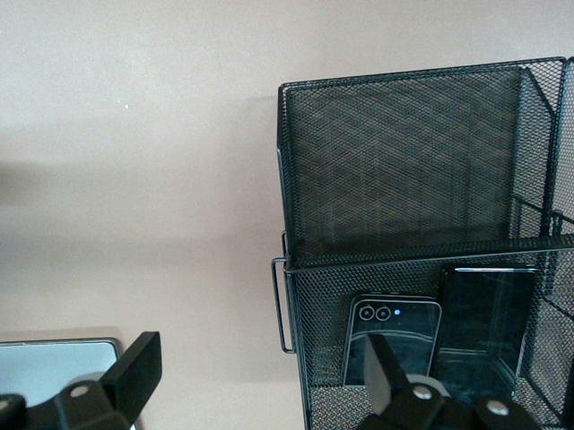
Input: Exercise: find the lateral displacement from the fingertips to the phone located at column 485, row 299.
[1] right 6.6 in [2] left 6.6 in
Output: 1
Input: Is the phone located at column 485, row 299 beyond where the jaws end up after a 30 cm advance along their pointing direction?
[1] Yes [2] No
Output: 2
